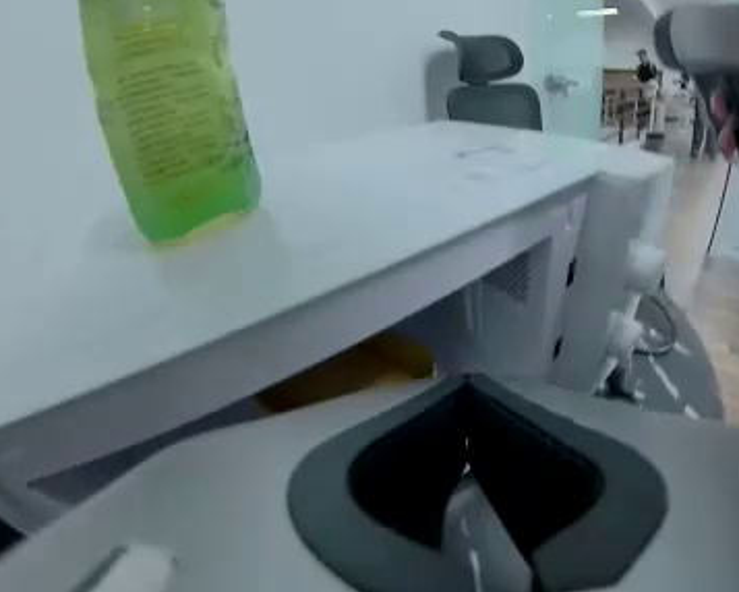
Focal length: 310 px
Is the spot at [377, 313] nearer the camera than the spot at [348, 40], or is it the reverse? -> The spot at [377, 313]
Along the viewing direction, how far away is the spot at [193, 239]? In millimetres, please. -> Around 156mm
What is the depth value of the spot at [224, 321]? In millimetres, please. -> Around 102mm
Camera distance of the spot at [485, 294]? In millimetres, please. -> Around 240mm
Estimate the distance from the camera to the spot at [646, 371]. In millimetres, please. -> Around 274mm
